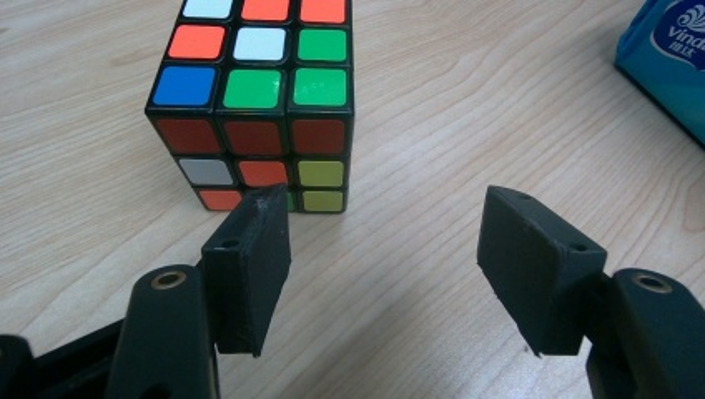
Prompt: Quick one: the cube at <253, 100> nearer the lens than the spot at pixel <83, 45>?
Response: Yes.

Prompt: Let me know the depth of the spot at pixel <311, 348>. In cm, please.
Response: 12.0 centimeters.

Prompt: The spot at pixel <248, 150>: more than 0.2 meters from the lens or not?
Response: No.

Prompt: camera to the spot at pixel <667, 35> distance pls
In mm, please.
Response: 169 millimeters.

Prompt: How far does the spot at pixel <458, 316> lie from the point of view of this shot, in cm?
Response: 12.8 centimeters.

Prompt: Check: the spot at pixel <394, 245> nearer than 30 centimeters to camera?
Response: Yes.

